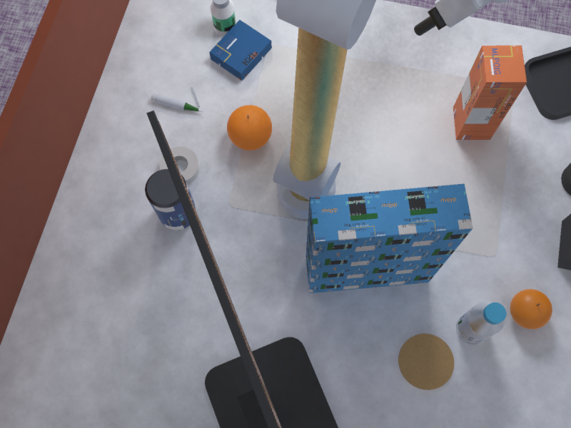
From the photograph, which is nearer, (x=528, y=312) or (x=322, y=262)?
(x=322, y=262)

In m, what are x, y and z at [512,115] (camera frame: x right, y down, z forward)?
(0.415, -0.179, 1.222)

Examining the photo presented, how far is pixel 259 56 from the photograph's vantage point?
1.25 m

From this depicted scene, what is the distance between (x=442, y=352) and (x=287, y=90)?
542 mm

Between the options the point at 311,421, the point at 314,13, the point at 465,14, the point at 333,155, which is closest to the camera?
the point at 314,13

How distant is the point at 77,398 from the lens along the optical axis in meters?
1.07

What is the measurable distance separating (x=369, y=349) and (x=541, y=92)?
0.58 m

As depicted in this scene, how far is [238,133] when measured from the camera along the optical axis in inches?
45.10

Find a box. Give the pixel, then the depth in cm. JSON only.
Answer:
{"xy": [240, 50], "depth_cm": 124.2}

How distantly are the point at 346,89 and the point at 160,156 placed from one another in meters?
0.36

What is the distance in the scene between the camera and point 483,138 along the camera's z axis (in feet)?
3.93

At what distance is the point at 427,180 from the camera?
46.51 inches

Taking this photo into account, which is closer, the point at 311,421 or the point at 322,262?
the point at 322,262

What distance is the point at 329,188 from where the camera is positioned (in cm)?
110.8

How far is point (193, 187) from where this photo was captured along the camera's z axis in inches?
46.57

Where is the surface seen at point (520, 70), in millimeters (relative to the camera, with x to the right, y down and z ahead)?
(359, -218, 1022)

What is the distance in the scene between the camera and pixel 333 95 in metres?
0.84

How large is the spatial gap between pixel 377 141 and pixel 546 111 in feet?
1.01
